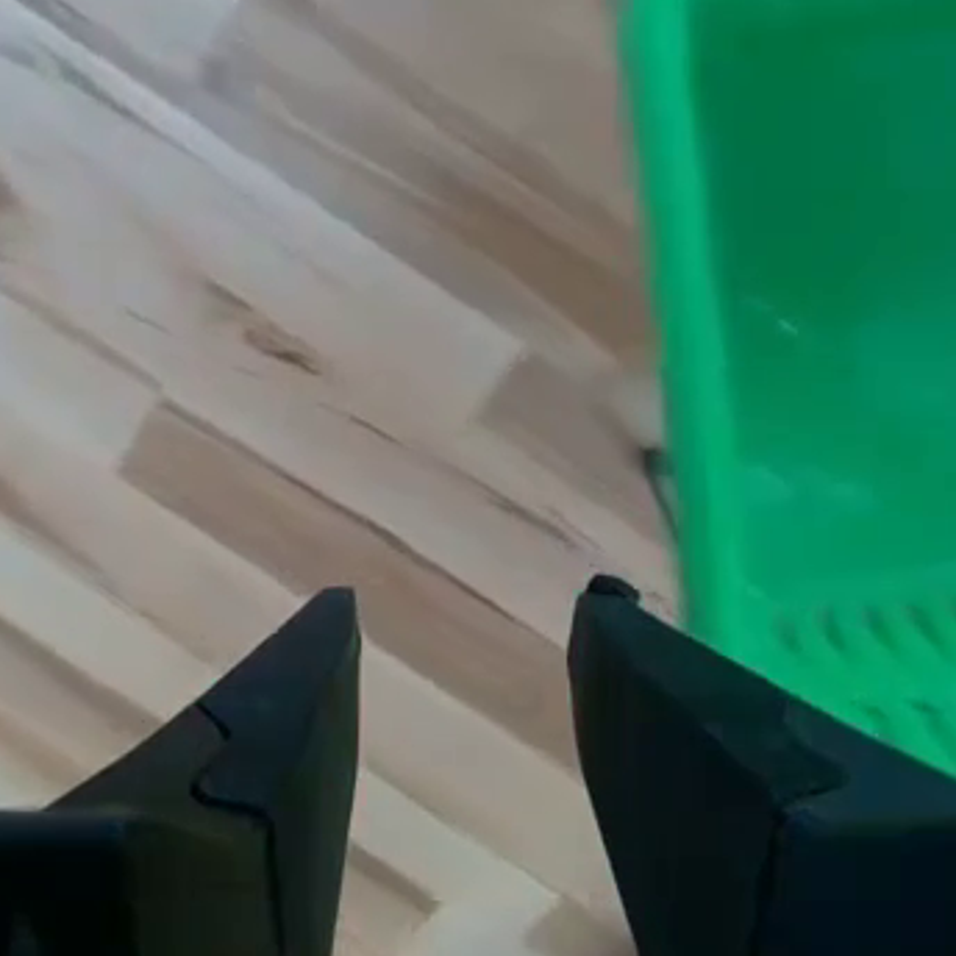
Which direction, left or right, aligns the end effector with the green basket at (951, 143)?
Looks like right.

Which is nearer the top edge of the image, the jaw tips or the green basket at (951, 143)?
The green basket at (951, 143) is closer to the top edge than the jaw tips.

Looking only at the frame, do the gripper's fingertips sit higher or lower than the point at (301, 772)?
The gripper's fingertips are higher in the frame.

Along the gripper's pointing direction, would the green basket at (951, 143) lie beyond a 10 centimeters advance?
yes

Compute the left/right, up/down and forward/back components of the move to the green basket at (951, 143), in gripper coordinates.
Shift 16.5 centimeters to the right, 5.3 centimeters up and 19.9 centimeters forward.

